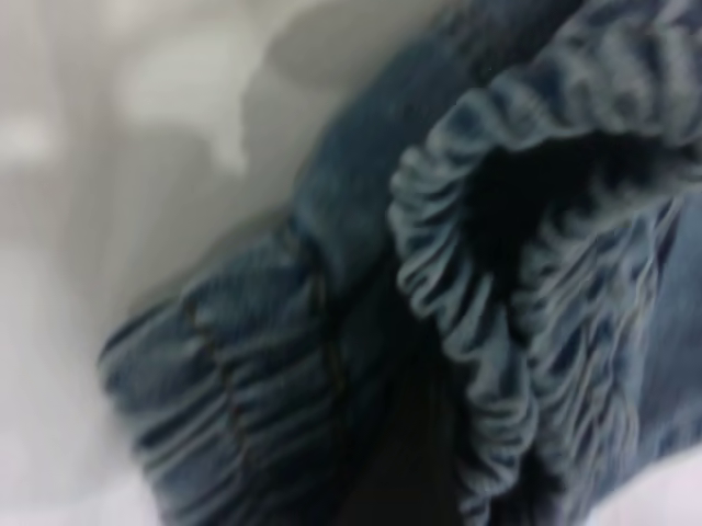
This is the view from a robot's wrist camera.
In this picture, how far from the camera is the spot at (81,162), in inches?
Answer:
About 4.4 inches from the camera.
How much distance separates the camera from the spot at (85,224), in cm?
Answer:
Maybe 11.5 centimeters.
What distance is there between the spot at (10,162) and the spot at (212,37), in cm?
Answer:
~3.9 centimeters
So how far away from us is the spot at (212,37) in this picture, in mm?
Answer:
Its depth is about 116 millimeters.
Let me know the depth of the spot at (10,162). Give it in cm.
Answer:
I'd say 10.6 centimeters.
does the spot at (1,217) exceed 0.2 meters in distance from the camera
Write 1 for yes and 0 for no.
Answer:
0
